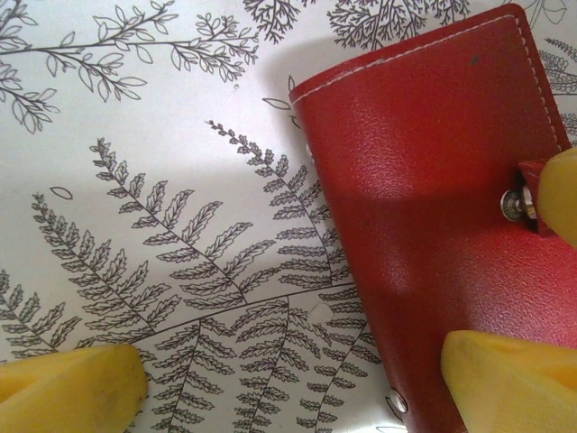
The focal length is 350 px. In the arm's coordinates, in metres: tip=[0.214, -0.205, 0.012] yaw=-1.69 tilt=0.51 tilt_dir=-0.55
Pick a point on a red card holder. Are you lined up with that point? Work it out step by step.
Red card holder: pixel (421, 126)
Spot straight below the gripper: (293, 338)
Gap right in the picture ≈ 0.030 m
Gap up in the picture ≈ 0.056 m
Picture right, in the arm's axes = (cos(yaw), sin(yaw)) = (cos(-1.69), sin(-1.69)) = (-0.119, -0.993)
Picture up, in the arm's axes = (-sin(yaw), cos(yaw)) = (0.993, -0.119)
Move = gap right * picture right + gap up * picture up = 0.030 * (-0.119, -0.993) + 0.056 * (0.993, -0.119) = (0.052, -0.036) m
Goal = tip + move = (0.214, -0.205) + (0.052, -0.036) = (0.266, -0.241) m
Distance to move = sqrt(0.052^2 + (-0.036)^2) = 0.063 m
Lined up (within 0.02 m)? 0.063 >= 0.02, so no
